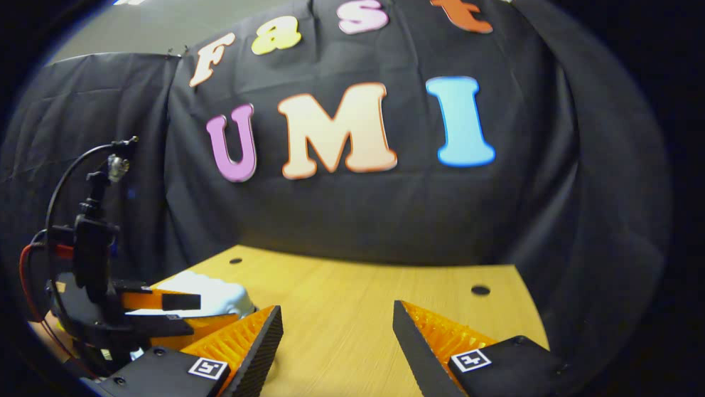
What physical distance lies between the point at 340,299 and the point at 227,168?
66.6 cm

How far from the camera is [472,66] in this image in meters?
0.55

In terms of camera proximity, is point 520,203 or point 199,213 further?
point 199,213

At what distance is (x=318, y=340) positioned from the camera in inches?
15.56

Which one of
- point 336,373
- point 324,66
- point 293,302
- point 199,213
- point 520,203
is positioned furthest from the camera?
point 199,213

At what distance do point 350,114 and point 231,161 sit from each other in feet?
1.57

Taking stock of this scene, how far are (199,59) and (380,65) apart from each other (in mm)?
968

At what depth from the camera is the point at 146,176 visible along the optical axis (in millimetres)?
749

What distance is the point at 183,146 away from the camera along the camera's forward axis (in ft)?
2.67

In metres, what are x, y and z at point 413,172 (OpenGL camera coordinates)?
(0.181, 0.087, -0.651)

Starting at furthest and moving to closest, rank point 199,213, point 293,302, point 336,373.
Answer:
point 199,213 → point 293,302 → point 336,373

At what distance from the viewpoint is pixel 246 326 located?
9.9cm

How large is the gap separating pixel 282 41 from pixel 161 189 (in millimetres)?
949

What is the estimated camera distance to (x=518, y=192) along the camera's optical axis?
0.59 meters

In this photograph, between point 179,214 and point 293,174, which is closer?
point 293,174

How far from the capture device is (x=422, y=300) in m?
0.51

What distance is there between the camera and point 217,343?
0.08 m

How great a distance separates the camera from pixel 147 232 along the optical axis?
0.75m

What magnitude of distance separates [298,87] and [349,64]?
195mm

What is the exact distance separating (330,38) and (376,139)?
0.50 metres

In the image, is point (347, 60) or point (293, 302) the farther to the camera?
point (347, 60)

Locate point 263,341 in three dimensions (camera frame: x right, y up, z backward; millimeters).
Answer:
(-44, -83, -88)

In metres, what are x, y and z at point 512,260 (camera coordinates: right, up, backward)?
(0.554, -0.225, -0.619)
